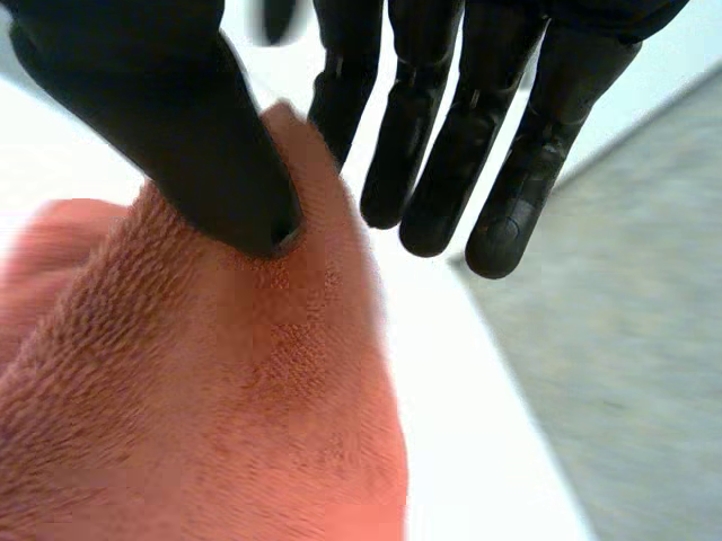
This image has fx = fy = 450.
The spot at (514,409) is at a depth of 61.9 cm.
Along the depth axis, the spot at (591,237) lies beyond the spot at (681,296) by 12.0 cm.
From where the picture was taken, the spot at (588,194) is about 71.0 cm away.
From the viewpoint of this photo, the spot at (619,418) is 53.2 cm away.
